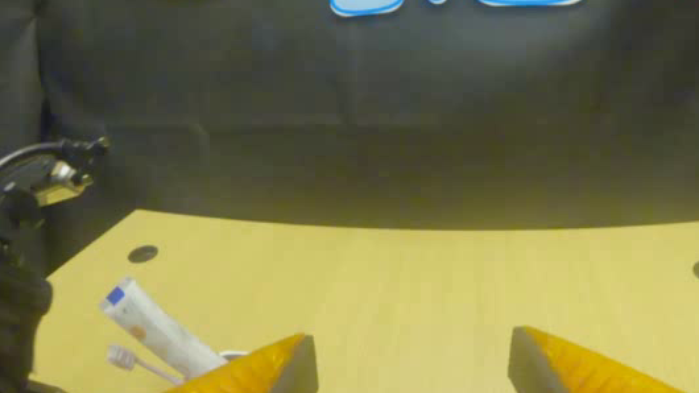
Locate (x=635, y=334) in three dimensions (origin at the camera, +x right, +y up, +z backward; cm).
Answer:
(29.8, -18.0, -35.7)

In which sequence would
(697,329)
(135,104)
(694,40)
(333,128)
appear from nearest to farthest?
(697,329)
(694,40)
(333,128)
(135,104)

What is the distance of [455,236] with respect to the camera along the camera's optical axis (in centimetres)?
60.5

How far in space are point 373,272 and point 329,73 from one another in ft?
1.095

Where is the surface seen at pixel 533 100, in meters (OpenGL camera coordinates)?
(0.244, 0.142, -0.511)

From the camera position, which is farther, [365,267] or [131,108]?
[131,108]

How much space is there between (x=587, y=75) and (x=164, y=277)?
66.3cm

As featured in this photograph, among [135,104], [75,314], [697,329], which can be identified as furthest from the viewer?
[135,104]

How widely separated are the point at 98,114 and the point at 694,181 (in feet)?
3.732

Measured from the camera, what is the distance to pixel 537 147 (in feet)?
1.785

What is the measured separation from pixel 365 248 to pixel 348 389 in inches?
10.57

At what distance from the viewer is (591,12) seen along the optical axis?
0.412 meters

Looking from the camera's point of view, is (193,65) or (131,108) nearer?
(193,65)

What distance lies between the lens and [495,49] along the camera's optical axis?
49.5 cm

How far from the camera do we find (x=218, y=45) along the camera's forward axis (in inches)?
25.63

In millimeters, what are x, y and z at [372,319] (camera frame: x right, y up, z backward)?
(24, -162, -468)

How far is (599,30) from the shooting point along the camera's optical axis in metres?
0.422

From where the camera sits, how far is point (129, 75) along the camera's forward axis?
73.2 cm

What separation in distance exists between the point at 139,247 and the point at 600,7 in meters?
0.790

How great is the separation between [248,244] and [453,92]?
39.9 cm

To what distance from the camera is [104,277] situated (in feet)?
1.825

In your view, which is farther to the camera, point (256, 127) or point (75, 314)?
point (256, 127)

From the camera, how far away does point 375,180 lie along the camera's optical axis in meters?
0.665
